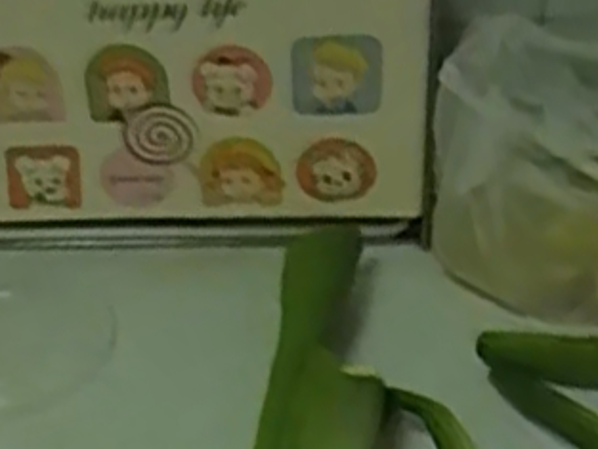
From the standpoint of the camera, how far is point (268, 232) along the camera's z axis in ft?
3.115

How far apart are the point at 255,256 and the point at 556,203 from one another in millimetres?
230

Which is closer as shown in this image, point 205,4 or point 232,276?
point 205,4

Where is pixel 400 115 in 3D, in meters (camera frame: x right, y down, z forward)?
(0.071, -0.077, 0.880)

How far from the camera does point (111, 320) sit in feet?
3.049

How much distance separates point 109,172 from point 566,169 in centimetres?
33.4

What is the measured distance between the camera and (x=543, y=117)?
87.4 centimetres

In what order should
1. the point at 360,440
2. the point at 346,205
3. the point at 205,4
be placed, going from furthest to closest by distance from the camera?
the point at 346,205 → the point at 205,4 → the point at 360,440

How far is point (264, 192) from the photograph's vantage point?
3.019ft

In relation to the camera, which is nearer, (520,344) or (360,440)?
(360,440)

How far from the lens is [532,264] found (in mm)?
881

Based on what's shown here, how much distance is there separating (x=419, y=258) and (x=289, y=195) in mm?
114

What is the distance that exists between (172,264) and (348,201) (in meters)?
0.143

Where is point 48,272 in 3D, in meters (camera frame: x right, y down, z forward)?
(-0.198, 0.038, 0.963)

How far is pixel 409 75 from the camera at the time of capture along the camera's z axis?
2.818ft

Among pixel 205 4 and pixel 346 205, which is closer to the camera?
pixel 205 4

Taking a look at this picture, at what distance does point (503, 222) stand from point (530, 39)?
0.421ft

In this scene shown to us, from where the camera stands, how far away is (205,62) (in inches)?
33.27

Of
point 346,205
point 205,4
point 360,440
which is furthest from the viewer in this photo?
point 346,205

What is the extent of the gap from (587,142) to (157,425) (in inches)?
14.54

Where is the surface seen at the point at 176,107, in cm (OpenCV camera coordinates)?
(-8.8, -8.4, 88.5)

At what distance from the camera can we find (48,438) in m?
0.875

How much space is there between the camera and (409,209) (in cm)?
93.5
